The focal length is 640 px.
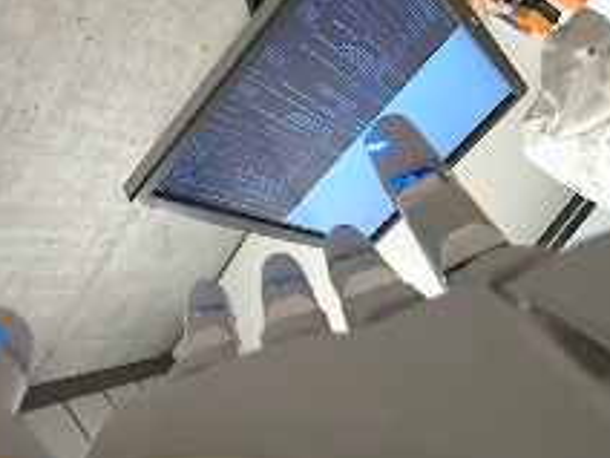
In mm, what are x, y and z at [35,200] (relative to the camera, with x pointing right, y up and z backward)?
(-645, 61, -1421)

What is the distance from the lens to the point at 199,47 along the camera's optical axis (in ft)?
5.202

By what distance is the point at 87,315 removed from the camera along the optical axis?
6.297 ft

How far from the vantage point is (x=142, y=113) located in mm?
1549

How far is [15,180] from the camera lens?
132.4 cm

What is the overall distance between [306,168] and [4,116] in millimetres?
712

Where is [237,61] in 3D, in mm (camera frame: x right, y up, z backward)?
(-70, 151, -615)

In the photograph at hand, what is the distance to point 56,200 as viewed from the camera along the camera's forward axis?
147.8 centimetres

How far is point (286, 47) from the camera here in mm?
645

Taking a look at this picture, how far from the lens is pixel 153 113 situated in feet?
5.201

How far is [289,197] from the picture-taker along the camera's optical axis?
2.877 ft

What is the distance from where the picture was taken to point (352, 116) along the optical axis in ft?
2.714

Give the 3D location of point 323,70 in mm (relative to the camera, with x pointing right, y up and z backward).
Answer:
(14, 162, -719)
